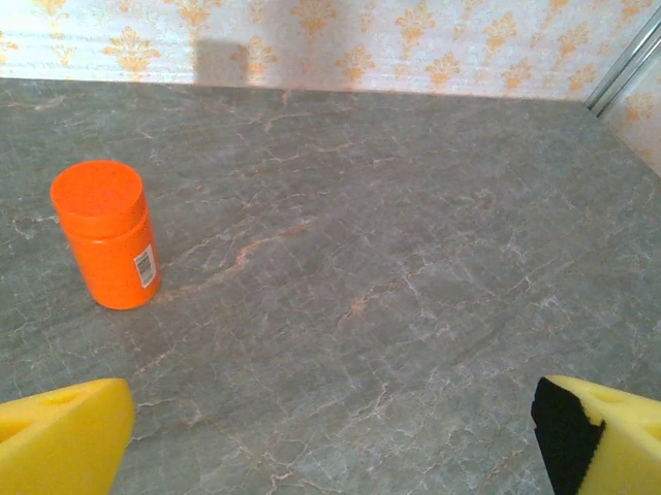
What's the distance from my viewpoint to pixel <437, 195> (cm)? Roughly 48.1 cm.
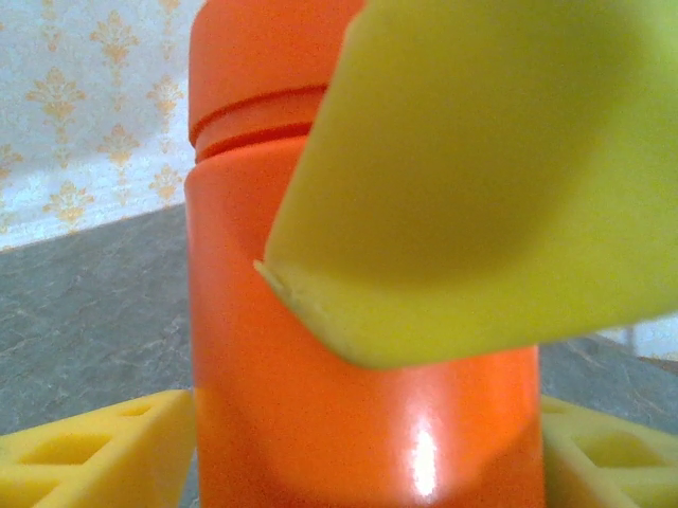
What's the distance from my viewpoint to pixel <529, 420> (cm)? Roughly 5.6 cm.
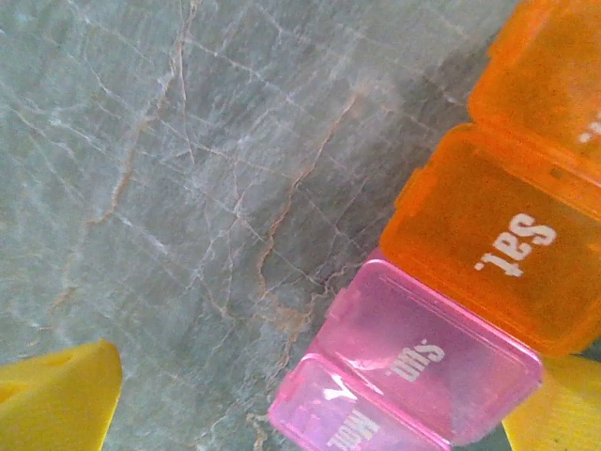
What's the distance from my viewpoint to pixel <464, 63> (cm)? Roughly 7.6 cm.
